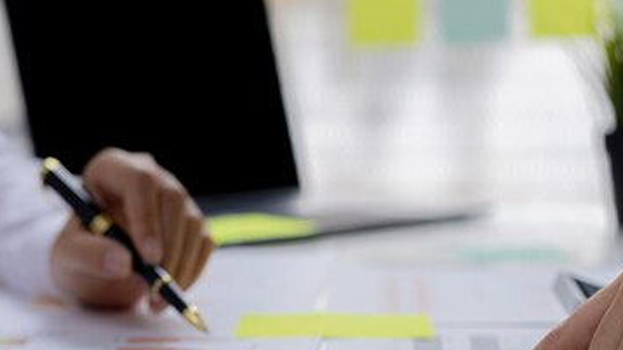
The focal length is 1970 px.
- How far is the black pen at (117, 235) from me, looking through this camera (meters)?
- roughly 1.24 m
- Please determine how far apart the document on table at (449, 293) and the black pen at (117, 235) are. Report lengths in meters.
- roughly 0.22 m
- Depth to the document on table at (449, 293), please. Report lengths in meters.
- roughly 1.27 m
